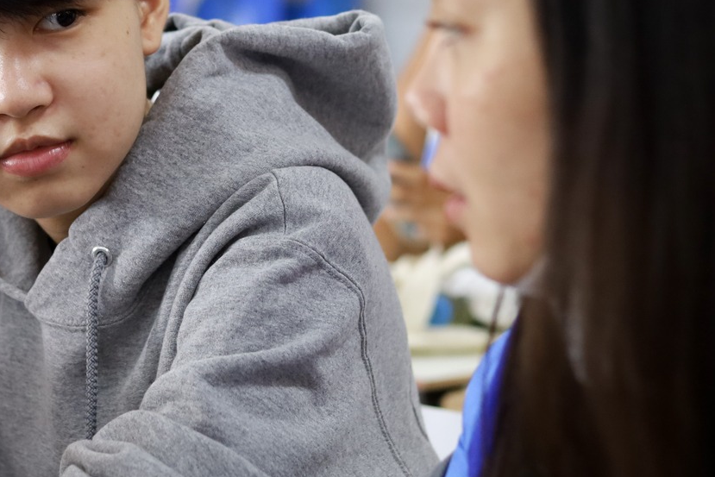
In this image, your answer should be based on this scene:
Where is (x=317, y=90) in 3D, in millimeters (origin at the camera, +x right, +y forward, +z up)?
(-26, 1172, 100)

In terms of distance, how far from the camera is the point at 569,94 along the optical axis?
63 centimetres

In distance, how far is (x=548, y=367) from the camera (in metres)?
0.71

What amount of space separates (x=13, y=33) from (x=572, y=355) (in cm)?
47

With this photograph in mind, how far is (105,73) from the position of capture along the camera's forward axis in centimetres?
105

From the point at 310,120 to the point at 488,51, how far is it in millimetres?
482

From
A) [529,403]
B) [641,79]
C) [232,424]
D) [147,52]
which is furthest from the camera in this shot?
[147,52]

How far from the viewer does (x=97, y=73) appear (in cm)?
105

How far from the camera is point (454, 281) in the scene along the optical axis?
252 cm

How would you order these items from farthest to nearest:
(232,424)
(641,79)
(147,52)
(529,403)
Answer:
(147,52)
(232,424)
(529,403)
(641,79)

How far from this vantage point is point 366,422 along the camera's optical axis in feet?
3.38

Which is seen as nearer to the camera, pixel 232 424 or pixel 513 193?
pixel 513 193

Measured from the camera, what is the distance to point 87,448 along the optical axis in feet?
3.04

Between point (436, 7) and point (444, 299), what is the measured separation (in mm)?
1869

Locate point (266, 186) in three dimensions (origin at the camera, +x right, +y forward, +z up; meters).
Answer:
(-0.05, 1.05, 0.03)

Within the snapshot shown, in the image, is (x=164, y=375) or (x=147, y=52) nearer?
(x=164, y=375)

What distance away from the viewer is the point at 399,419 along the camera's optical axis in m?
1.09

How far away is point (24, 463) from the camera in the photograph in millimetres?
1181

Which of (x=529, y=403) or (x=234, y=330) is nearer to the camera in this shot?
(x=529, y=403)

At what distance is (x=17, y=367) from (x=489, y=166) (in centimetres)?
57

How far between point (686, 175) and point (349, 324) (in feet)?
1.42

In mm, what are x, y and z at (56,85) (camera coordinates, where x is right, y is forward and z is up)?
(-180, 1034, 91)

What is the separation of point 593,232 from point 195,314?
420mm
